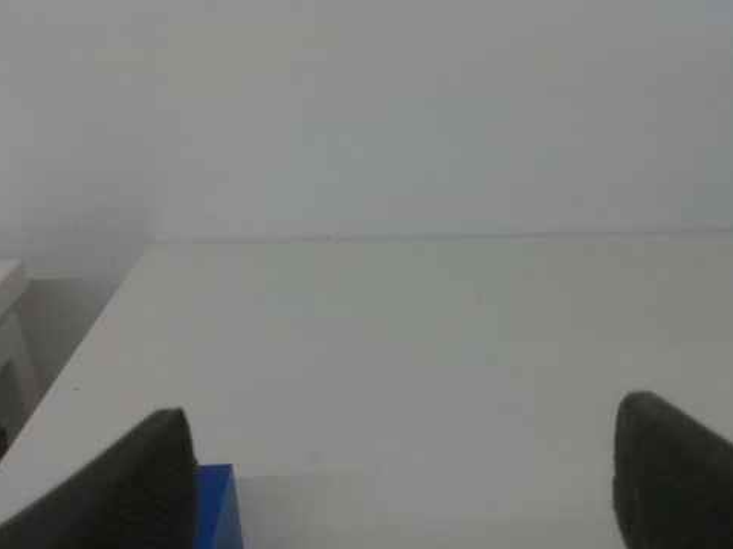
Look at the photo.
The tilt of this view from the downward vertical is 63 deg.
